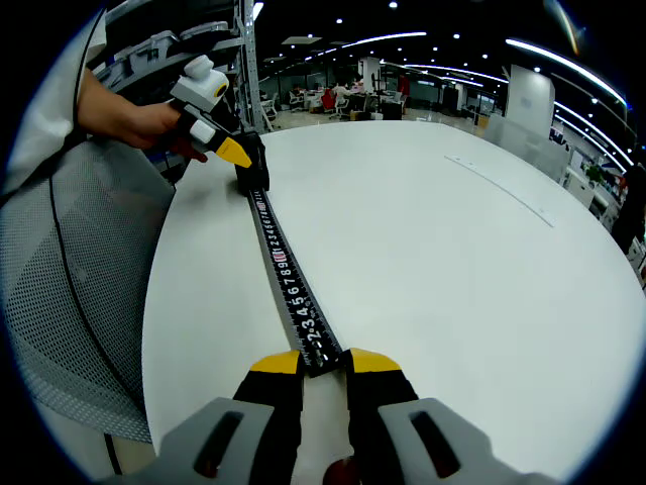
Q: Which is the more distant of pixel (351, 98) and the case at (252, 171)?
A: Pixel (351, 98).
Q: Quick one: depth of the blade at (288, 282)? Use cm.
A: 15.9 cm.
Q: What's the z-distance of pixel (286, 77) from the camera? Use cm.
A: 441.6 cm.
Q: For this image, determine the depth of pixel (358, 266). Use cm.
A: 18.2 cm.
